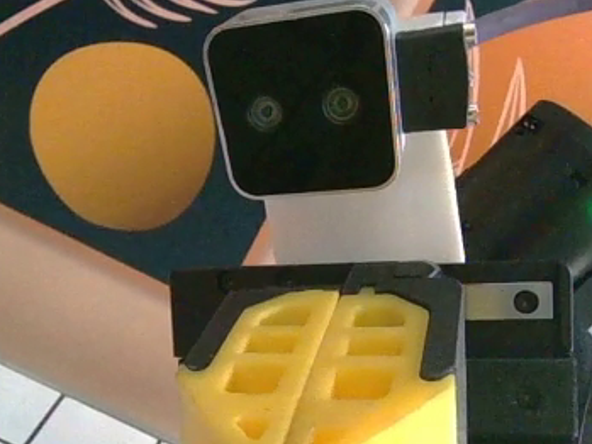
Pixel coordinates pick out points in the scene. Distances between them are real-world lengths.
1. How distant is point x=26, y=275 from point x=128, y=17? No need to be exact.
0.27m
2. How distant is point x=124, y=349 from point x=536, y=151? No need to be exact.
0.55m
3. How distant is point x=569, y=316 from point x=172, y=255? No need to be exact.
0.54m
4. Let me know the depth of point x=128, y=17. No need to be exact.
0.61m
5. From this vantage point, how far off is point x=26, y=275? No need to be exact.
0.67m
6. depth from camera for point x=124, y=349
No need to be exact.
0.69m
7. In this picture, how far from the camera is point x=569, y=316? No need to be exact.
0.16m
